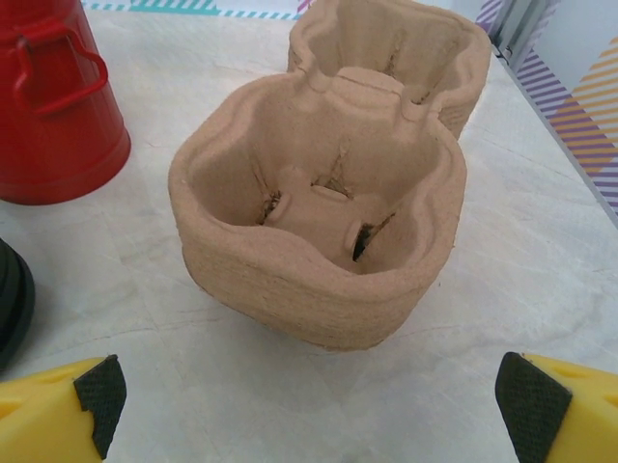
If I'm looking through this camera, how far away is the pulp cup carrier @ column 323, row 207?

183 mm

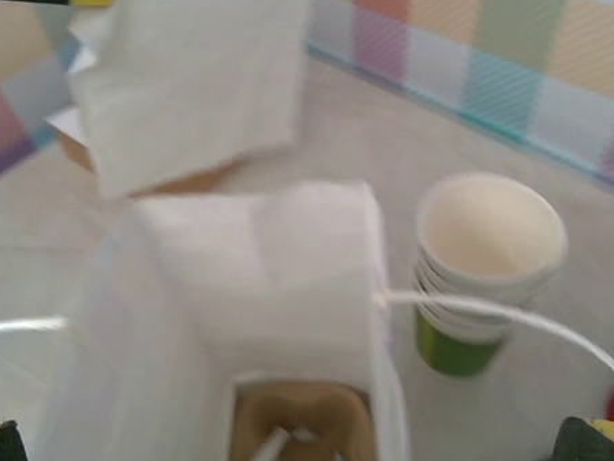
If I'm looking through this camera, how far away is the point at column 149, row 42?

349 mm

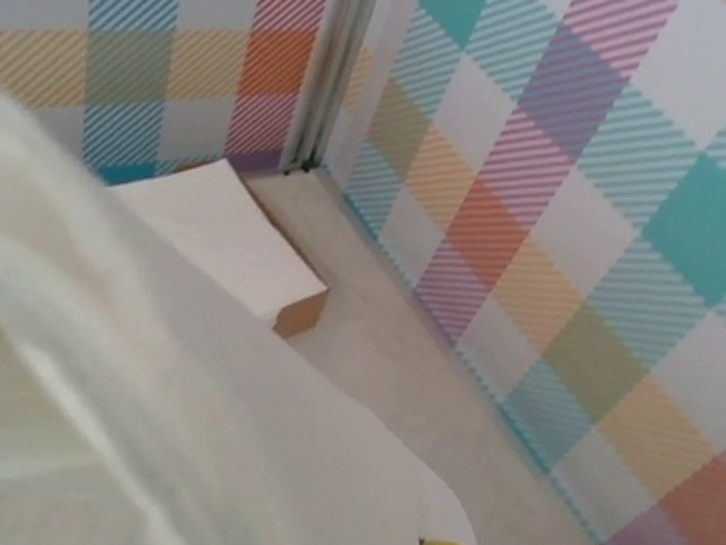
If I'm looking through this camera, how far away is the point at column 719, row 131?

525 mm

